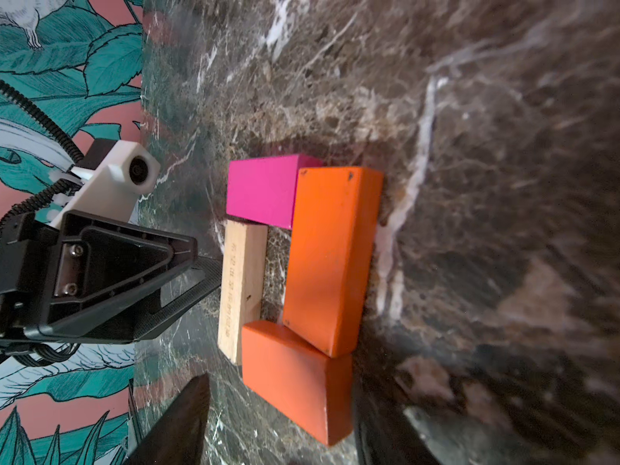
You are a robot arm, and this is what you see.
farther from viewpoint the orange block at (x=336, y=205) vs the plain tan wooden plank at (x=243, y=264) = The plain tan wooden plank
the orange block at (x=336, y=205) end-to-end length = 60 mm
distance from the magenta rectangular block at (x=262, y=179) to the plain tan wooden plank at (x=243, y=264) = 42 mm
width (the orange block at (x=336, y=205)) = 30 mm
the plain tan wooden plank at (x=243, y=264) end-to-end length = 73 mm
